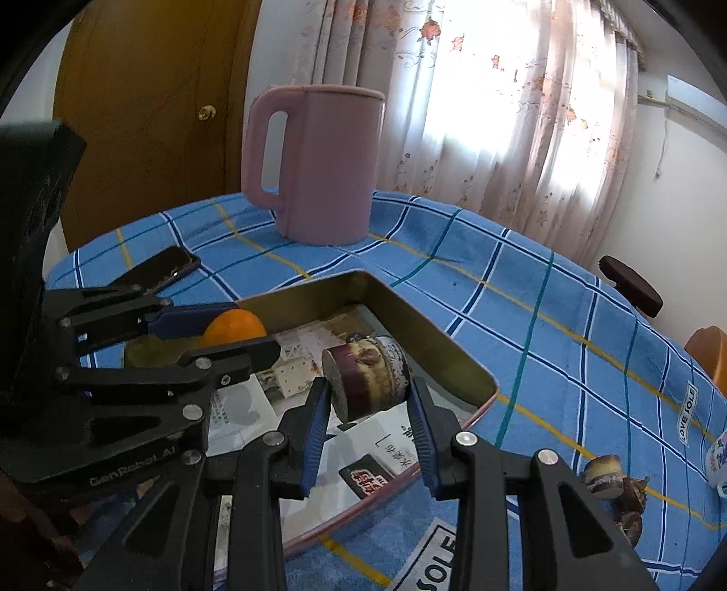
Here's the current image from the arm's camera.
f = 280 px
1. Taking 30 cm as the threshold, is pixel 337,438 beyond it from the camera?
No.
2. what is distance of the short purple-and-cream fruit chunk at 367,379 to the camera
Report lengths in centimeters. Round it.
~11 cm.
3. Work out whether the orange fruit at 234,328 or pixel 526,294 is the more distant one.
Pixel 526,294.
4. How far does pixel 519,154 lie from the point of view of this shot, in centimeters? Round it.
~101 cm.
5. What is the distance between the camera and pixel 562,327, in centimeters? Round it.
~28 cm.
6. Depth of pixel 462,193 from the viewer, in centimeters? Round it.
~110 cm.
